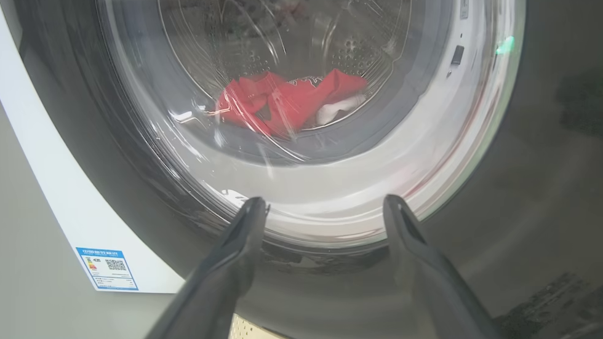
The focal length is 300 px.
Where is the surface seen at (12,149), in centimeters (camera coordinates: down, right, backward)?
(-5.3, -75.8, -79.5)

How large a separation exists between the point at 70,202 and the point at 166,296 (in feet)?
0.786

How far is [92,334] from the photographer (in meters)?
0.490

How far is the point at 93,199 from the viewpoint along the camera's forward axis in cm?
39.6

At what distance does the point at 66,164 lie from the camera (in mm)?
363

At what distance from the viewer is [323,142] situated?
1.267 feet

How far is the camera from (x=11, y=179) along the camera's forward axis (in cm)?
72.3

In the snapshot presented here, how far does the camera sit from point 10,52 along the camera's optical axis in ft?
0.935

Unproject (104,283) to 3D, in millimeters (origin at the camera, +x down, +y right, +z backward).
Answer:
(189, -326, -513)

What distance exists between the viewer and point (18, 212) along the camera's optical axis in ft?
2.160

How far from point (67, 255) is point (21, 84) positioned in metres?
0.415

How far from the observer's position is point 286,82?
411mm

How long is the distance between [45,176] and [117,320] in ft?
0.906

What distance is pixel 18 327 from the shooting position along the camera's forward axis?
485 millimetres

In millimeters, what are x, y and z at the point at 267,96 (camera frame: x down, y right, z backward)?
(-100, -46, -407)

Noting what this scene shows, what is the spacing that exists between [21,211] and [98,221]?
0.407m
